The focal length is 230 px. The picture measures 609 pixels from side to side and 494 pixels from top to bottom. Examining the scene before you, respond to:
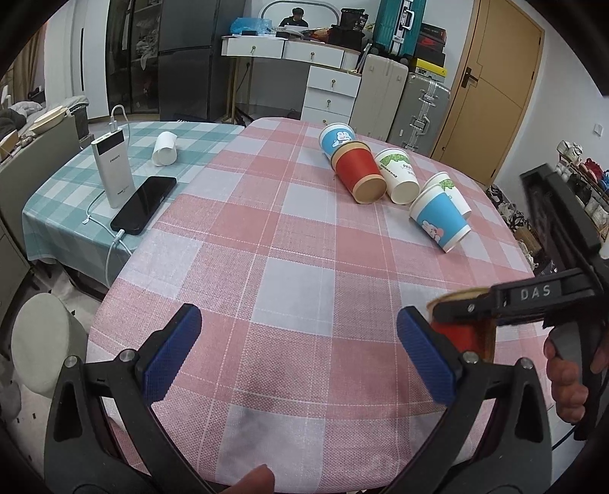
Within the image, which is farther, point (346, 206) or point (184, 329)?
point (346, 206)

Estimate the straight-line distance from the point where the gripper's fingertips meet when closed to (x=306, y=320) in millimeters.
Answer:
84

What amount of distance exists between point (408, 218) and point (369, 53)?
1483 mm

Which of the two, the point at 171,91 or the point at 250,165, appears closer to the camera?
the point at 250,165

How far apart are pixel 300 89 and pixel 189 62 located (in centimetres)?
96.9

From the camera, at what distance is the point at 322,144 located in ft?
1.385

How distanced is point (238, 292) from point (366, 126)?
1616 millimetres

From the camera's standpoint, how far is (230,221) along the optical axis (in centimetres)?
28.0

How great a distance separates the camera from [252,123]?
54.1 centimetres

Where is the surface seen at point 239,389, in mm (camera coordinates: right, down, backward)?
(-46, 116, -151)

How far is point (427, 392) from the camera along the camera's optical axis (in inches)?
6.32

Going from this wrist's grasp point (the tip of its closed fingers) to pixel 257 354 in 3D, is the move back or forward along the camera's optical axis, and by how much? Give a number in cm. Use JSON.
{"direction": "forward", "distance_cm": 4.4}

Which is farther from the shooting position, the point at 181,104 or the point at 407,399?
the point at 181,104

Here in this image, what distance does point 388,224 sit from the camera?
0.325 m

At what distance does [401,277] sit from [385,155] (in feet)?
0.748

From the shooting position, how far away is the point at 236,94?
1.780 meters

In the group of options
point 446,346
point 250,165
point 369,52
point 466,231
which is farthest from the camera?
point 369,52

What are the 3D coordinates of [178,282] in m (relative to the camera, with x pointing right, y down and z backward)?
(-0.119, 0.042, -0.208)

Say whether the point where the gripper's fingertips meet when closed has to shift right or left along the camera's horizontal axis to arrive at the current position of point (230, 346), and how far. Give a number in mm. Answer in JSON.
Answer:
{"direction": "left", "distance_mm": 57}

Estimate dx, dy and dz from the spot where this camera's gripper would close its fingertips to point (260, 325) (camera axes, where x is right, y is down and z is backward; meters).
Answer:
(-0.033, 0.040, -0.064)

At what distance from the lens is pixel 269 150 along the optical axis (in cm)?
43.4

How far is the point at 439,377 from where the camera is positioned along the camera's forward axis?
6.6cm

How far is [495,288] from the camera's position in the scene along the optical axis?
0.366 feet

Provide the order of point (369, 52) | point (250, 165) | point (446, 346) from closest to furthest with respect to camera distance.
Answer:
point (446, 346)
point (250, 165)
point (369, 52)

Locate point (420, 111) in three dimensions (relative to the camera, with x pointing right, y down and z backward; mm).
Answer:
(843, -889, -1282)

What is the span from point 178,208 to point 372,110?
5.060 feet
